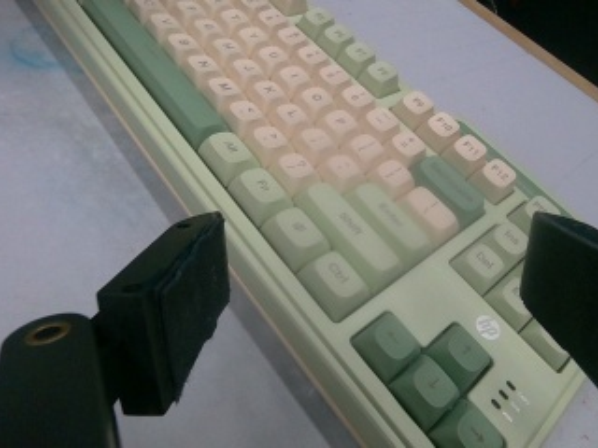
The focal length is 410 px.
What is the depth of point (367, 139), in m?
0.193
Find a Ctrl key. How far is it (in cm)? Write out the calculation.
Pixel: (333, 284)
Edge pixels: (314, 259), (354, 309)
Span in pixels = sqrt((354 - 314)^2 + (309 - 259)^2) = 64 px
Physical span: about 2.2 cm
Distance = focal length * physical span / span in pixels = 410 * 2.2 / 64 = 14.1 cm
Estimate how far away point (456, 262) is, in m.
0.168
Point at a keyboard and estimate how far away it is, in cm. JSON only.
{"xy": [374, 202], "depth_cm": 17.0}
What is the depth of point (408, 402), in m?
0.128
